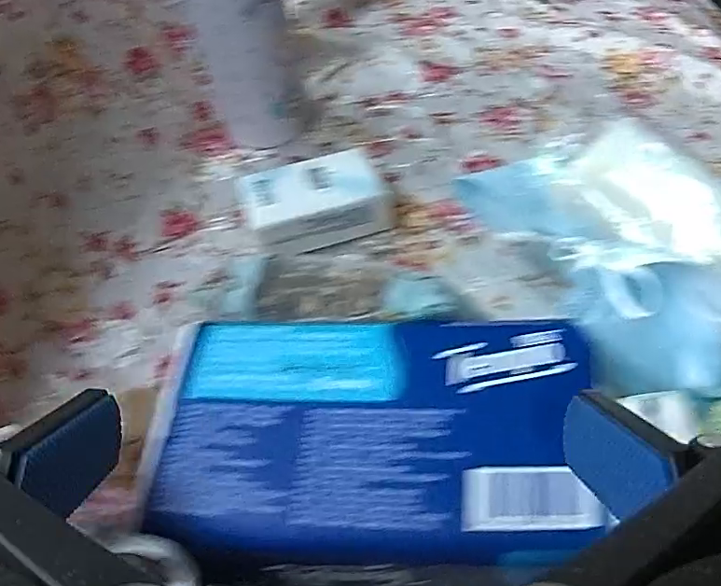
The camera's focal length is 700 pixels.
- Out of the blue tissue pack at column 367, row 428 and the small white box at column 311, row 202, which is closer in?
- the blue tissue pack
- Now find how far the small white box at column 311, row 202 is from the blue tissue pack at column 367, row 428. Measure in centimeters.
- 15.5 cm
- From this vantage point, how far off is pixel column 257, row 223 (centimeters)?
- 34.3 cm
